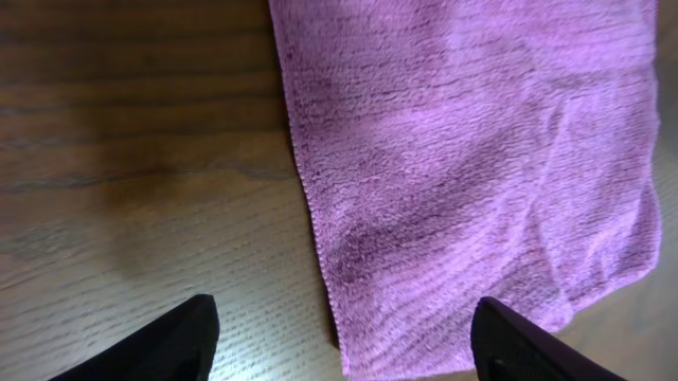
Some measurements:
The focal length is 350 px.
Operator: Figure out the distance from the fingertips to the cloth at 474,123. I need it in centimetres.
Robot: about 13.9 cm
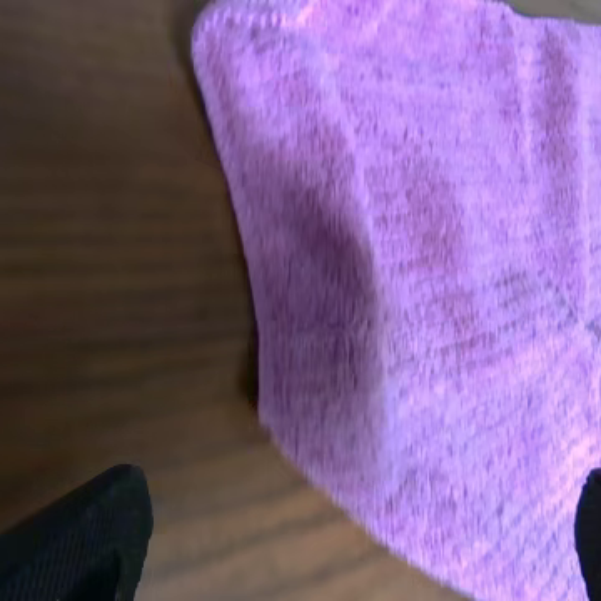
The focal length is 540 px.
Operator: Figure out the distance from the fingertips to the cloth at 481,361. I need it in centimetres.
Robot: about 10.2 cm
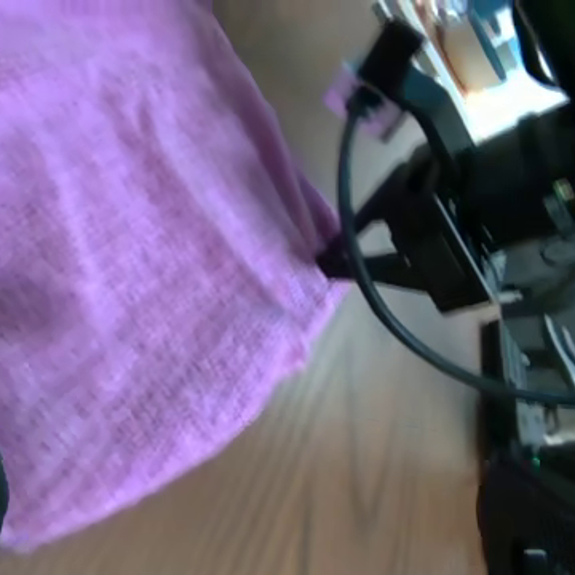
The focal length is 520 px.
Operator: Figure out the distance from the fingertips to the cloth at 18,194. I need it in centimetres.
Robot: about 12.7 cm
